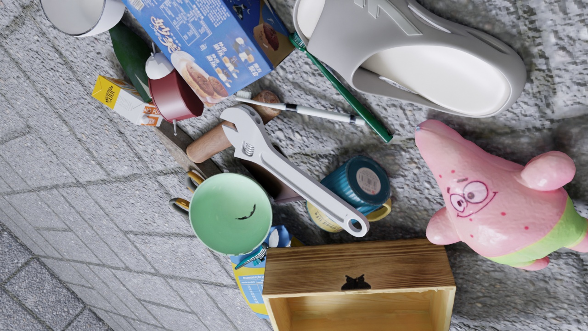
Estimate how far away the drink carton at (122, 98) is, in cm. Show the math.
Edge pixels: (96, 80), (161, 123)
Actual size across the view ≈ 13.8 cm
Size in the image = √((161 − 96)² + (123 − 80)²) = 78 px
Focal length ≈ 420 px
Distance = focal length × actual size / size in the image = 420 × 13.8 / 78 = 74.3 cm
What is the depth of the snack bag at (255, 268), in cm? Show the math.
Edge pixels: (284, 225), (247, 304)
Actual size across the view ≈ 17.3 cm
Size in the image = √((284 − 247)² + (304 − 225)²) = 87 px
Distance = focal length × actual size / size in the image = 420 × 17.3 / 87 = 83.5 cm
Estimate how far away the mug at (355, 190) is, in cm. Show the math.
Edge pixels: (313, 221), (384, 169)
Actual size across the view ≈ 13.1 cm
Size in the image = √((384 − 313)² + (221 − 169)²) = 88 px
Distance = focal length × actual size / size in the image = 420 × 13.1 / 88 = 62.5 cm
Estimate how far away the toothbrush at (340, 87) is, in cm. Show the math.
Edge pixels: (290, 34), (390, 140)
Actual size across the view ≈ 18.9 cm
Size in the image = √((390 − 290)² + (140 − 34)²) = 146 px
Distance = focal length × actual size / size in the image = 420 × 18.9 / 146 = 54.4 cm
